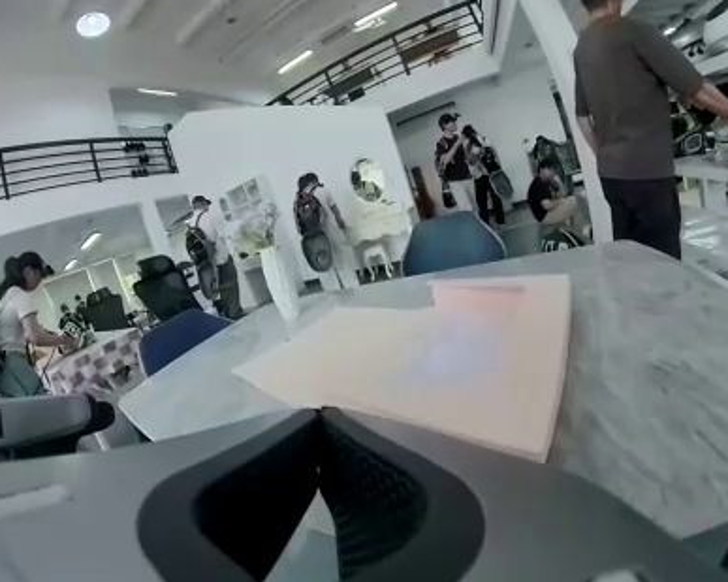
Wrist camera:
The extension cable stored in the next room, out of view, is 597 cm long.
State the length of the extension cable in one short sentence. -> The extension cable is 597 cm long.
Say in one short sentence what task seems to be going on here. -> A gripper seems to be held at a table with a flat, paper-like item on it, perhaps to handle that item.
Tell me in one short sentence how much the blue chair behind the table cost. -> The photo doesn't show what the blue chair cost, so I can't tell.
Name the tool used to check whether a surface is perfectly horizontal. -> A spirit level
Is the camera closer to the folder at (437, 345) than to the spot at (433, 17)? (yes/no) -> Yes
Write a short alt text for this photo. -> Gripper at a marble-look table in a busy room
